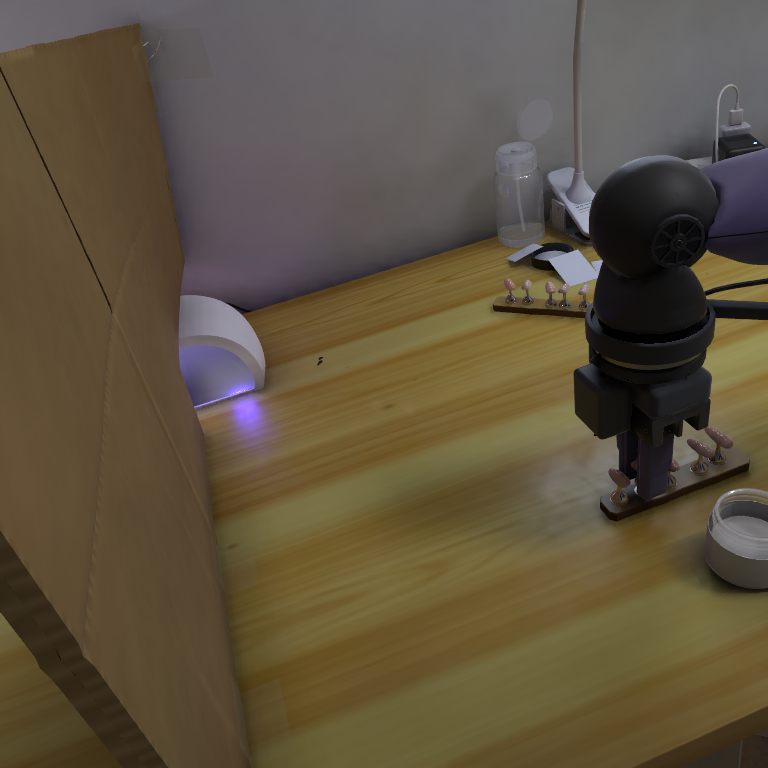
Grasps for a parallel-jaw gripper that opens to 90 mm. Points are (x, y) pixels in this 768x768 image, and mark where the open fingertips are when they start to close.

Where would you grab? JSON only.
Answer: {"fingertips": [[539, 274], [589, 258]]}

